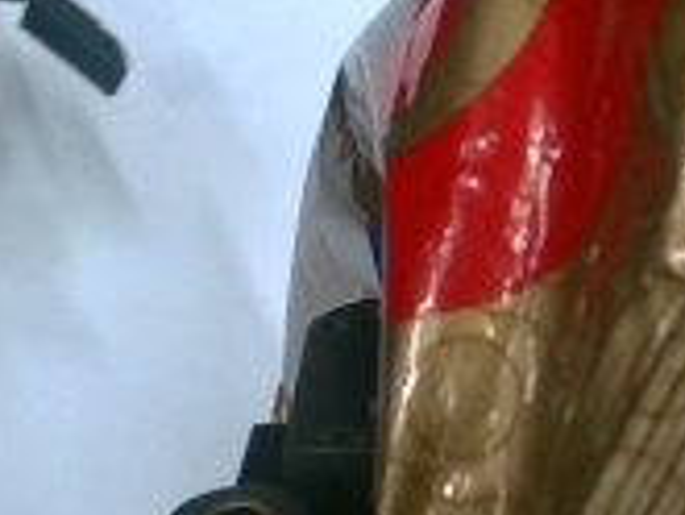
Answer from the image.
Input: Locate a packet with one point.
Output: [641, 301]
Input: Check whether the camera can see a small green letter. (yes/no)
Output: no
